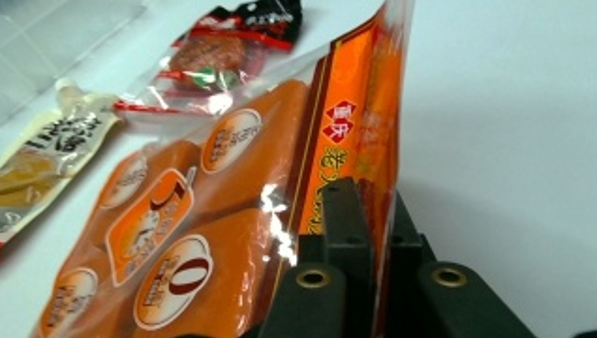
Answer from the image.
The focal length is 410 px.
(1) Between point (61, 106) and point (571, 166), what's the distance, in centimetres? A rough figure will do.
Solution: I get 37 cm.
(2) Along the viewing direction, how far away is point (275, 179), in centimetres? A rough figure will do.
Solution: Around 16 cm.
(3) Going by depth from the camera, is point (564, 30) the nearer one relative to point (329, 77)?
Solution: No
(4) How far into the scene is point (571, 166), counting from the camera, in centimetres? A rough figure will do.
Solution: It's 19 cm away.
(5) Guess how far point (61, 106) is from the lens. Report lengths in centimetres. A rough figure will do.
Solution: 35 cm from the camera.
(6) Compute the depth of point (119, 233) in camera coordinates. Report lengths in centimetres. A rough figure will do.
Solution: Maybe 21 cm.
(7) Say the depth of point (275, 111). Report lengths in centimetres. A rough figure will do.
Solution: I'd estimate 18 cm.
